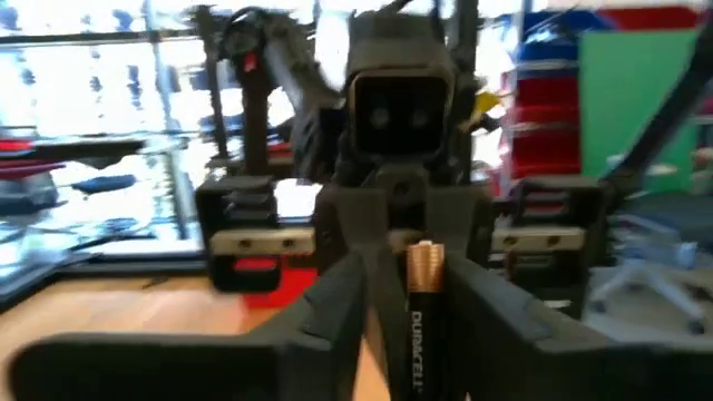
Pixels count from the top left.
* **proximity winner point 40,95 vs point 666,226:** point 666,226
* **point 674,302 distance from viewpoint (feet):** 6
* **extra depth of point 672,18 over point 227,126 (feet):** 3
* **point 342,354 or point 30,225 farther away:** point 30,225
